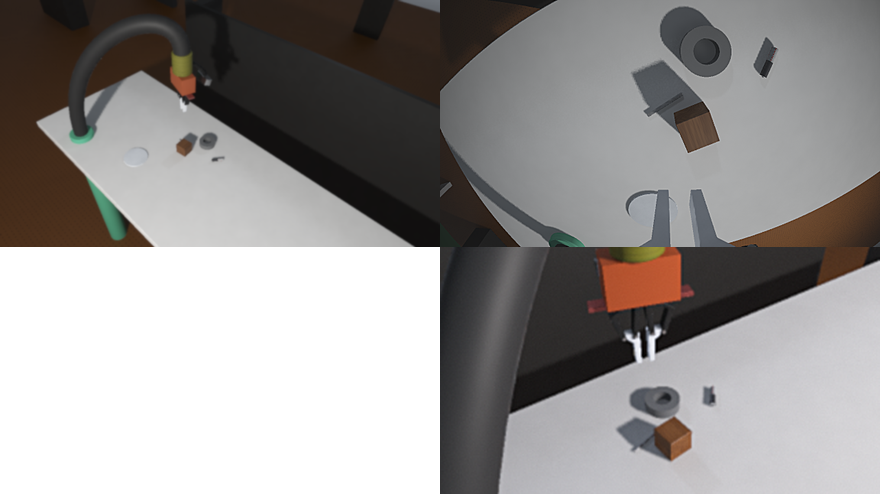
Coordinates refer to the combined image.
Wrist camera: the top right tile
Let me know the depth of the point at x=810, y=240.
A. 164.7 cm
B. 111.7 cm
A

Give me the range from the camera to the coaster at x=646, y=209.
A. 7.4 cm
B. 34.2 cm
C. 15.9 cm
B

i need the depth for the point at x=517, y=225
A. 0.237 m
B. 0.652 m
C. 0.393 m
C

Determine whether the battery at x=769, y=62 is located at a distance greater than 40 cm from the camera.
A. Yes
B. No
B

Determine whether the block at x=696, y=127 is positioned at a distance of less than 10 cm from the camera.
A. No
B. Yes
A

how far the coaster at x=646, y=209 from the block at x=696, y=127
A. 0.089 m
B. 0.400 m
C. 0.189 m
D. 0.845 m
C

